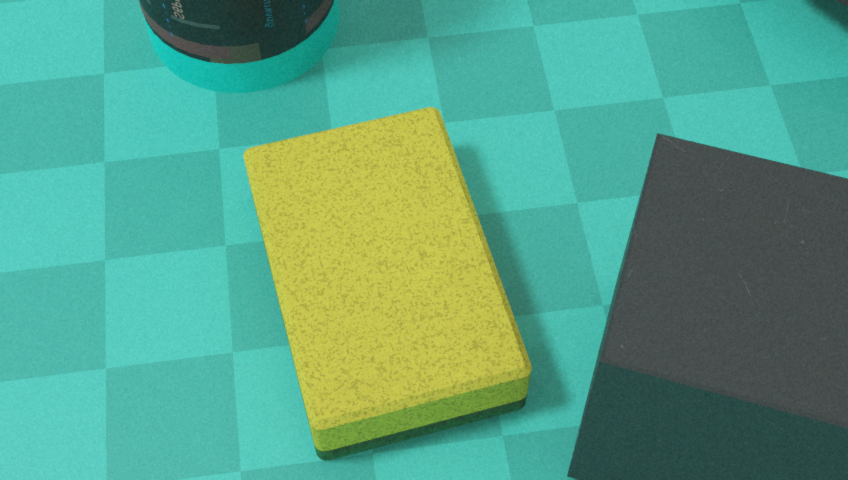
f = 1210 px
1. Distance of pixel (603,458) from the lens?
~0.31 m
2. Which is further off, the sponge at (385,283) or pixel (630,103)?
Pixel (630,103)
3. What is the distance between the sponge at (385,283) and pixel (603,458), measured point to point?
~0.07 m
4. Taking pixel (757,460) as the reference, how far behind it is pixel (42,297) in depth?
~0.07 m
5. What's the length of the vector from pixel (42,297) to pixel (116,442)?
~0.05 m
